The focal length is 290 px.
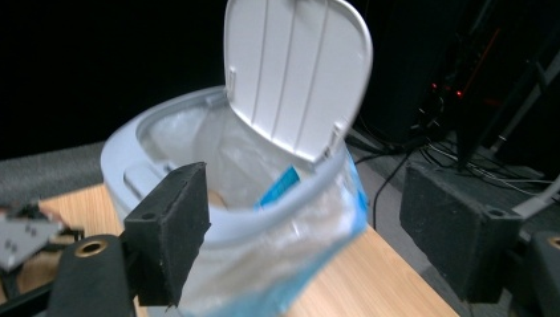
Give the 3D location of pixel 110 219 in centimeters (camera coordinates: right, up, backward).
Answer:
(-28.1, -10.1, -47.4)

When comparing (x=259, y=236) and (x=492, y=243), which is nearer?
(x=492, y=243)

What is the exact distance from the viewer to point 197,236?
0.273 ft

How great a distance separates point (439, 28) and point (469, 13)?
0.498m

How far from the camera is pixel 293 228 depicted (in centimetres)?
21.5

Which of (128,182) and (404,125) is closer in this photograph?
(128,182)

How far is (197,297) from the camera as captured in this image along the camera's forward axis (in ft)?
0.744

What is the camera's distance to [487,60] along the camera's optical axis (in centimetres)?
165.6

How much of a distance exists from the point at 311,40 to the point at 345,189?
0.433 ft

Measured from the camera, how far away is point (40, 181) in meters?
1.377

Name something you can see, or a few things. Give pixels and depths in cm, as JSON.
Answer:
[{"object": "bin", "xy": [252, 218], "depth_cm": 20.1}]

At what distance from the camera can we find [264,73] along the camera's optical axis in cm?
29.9

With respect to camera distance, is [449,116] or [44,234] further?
[449,116]

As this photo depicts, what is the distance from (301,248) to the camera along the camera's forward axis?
0.218m

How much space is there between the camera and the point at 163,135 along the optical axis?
0.299 meters

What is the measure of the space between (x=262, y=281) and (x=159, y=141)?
0.571 ft

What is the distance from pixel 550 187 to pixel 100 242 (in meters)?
1.993

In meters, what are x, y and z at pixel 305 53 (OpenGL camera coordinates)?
(0.023, 0.094, -0.257)
